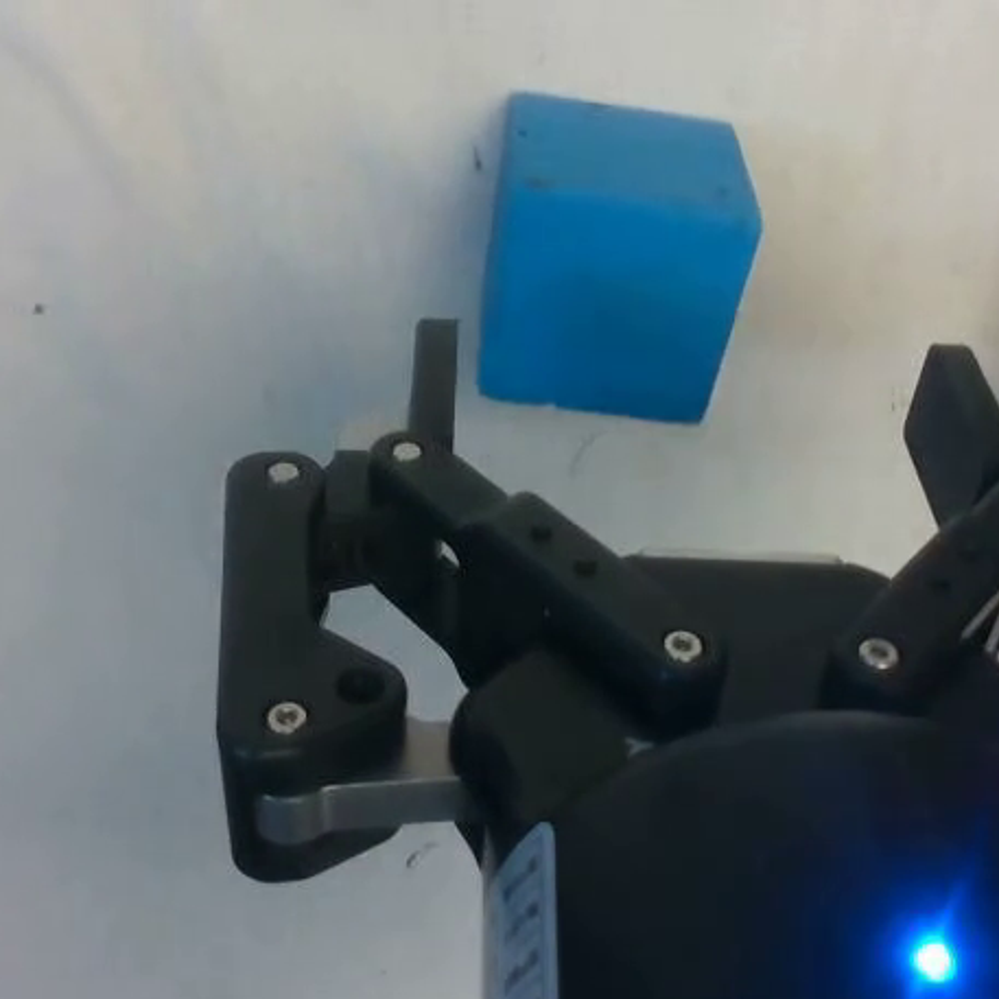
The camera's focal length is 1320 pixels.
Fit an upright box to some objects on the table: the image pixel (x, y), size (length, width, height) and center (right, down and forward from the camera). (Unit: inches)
- blue cube: [624, 245]; [2.0, 2.0, 2.0]; [0.9, -2.1, 11.5] in

